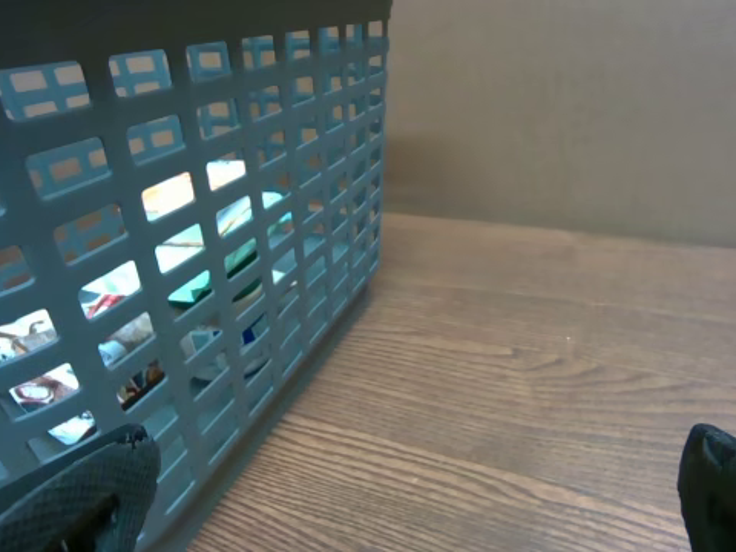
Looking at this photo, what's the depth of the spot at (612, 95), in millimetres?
505mm
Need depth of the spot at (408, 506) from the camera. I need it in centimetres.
28cm
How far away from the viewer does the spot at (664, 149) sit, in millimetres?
505mm
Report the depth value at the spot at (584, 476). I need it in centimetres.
28cm
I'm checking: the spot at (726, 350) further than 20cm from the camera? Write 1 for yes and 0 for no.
1
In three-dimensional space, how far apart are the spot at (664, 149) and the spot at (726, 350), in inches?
10in
